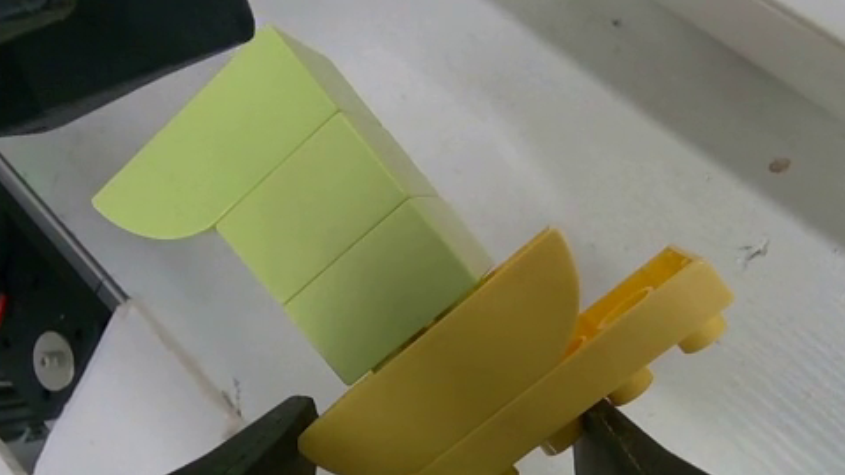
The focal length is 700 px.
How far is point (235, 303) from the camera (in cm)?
29.9
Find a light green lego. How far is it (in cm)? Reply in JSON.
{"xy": [418, 261], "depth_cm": 12.0}
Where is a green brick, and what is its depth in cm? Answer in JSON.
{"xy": [277, 92], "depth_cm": 11.8}
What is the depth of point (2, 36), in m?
0.095
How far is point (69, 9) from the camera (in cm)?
9.7
